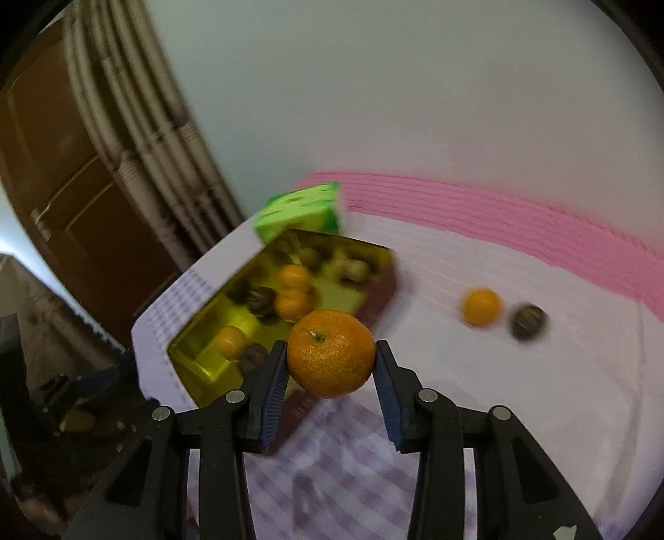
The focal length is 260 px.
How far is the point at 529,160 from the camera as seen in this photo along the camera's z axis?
0.270 metres

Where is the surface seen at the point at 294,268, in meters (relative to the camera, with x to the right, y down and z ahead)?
(-0.043, -0.017, 0.308)

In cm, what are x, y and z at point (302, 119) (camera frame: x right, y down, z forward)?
(-6.8, -39.8, 53.3)

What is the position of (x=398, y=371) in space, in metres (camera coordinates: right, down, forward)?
(0.026, 0.033, 0.090)

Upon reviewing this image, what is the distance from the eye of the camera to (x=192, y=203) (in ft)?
3.348

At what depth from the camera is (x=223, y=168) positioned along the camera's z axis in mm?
1009

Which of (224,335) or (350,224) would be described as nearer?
(224,335)

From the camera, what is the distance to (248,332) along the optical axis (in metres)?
0.305

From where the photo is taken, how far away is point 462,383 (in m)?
0.183

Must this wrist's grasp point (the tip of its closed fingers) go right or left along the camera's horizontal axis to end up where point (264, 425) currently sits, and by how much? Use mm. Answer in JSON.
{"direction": "left", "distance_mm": 21}

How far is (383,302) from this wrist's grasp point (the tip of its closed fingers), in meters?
0.130

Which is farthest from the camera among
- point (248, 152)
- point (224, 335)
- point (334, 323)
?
point (248, 152)

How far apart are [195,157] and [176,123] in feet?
0.639

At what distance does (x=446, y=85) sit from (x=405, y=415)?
1.434 ft

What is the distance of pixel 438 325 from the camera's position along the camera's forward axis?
0.753 ft

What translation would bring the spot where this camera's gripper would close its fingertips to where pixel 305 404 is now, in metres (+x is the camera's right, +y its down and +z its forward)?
(-0.022, 0.064, 0.064)

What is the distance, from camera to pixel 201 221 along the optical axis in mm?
1076

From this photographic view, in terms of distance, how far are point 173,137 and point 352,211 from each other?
38.56 inches

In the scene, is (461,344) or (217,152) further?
(217,152)

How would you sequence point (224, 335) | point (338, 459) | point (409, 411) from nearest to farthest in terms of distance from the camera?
point (409, 411)
point (338, 459)
point (224, 335)

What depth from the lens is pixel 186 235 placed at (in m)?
1.063

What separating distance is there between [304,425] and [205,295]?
28.9cm

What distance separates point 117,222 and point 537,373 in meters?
1.416

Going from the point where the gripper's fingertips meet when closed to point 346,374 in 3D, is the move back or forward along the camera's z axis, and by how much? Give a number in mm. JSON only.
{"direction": "back", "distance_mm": 32}

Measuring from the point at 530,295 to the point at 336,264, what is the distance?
0.230 m

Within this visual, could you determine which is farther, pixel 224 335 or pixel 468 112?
pixel 468 112

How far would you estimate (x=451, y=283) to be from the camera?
259 millimetres
